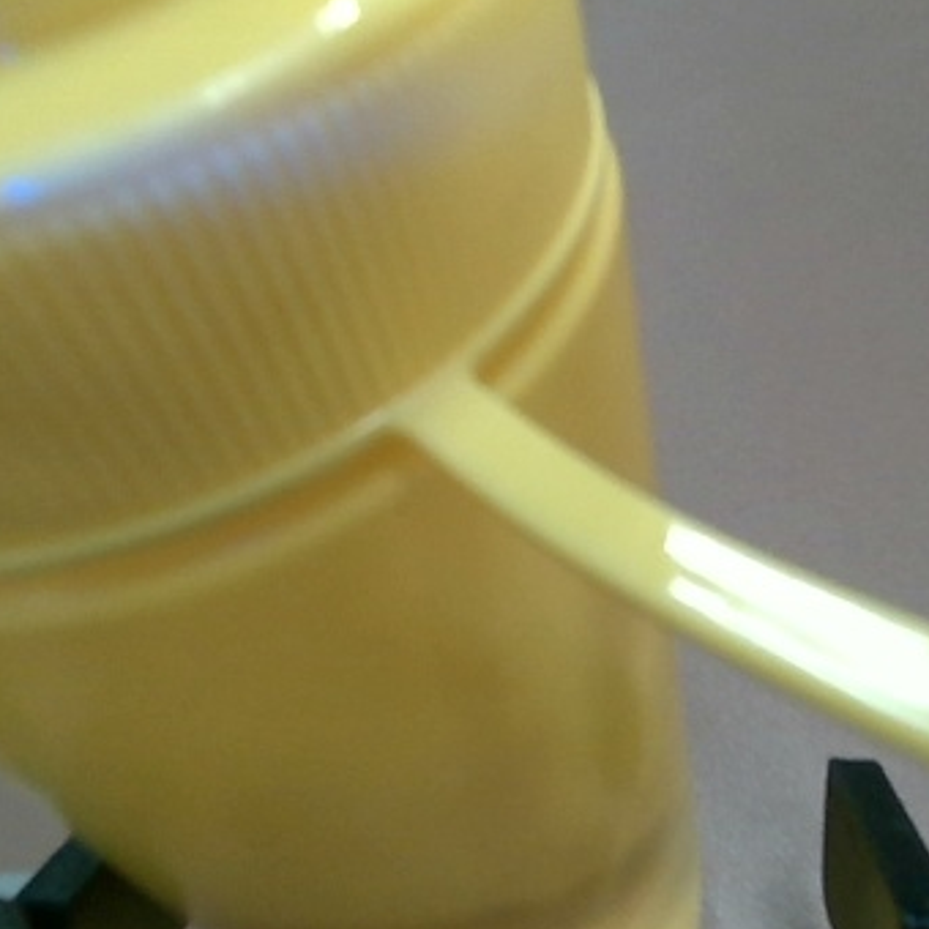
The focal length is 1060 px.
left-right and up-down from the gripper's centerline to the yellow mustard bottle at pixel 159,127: Left 1.6 cm; up 8.7 cm.
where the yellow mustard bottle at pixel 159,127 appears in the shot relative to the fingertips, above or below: Above.
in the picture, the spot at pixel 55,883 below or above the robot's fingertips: Below.
